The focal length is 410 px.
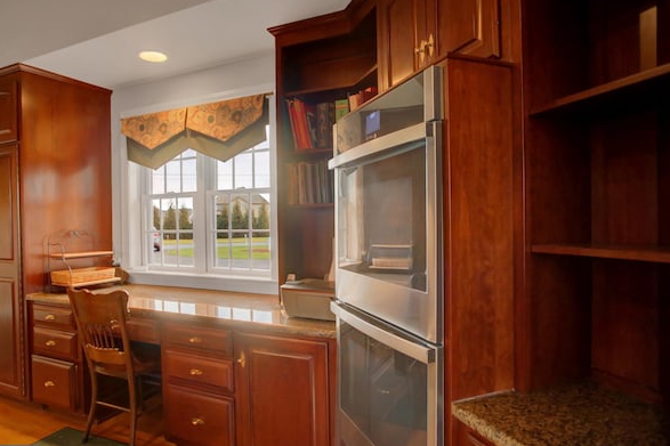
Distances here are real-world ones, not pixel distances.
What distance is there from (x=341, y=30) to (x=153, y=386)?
9.12 ft

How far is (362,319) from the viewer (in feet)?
4.58

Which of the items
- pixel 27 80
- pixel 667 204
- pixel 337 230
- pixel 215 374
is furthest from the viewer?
pixel 27 80

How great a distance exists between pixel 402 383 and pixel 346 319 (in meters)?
0.34

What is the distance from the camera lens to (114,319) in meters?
2.16

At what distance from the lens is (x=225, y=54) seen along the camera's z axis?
268 centimetres

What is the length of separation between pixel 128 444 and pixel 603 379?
7.96ft

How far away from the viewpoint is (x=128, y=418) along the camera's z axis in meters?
2.65

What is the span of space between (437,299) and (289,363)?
991 millimetres

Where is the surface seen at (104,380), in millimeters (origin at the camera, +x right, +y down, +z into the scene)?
(-1543, 1054, 2678)

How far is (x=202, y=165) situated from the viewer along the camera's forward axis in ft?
10.1

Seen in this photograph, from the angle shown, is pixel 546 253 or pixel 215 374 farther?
pixel 215 374

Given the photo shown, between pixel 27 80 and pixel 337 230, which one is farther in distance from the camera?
pixel 27 80

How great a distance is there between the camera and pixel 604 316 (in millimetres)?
1231

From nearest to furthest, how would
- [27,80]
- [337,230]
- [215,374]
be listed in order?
1. [337,230]
2. [215,374]
3. [27,80]

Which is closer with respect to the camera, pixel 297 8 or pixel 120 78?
pixel 297 8

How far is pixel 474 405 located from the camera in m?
1.09

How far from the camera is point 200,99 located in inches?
115

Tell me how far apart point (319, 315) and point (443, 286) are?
35.6 inches

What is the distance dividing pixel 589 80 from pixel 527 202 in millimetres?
434

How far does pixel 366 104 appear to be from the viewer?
1.40 metres

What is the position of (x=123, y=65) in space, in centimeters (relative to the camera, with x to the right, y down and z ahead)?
(-146, -109, 279)

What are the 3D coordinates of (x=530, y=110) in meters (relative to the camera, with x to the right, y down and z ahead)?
(0.54, -0.32, 1.16)
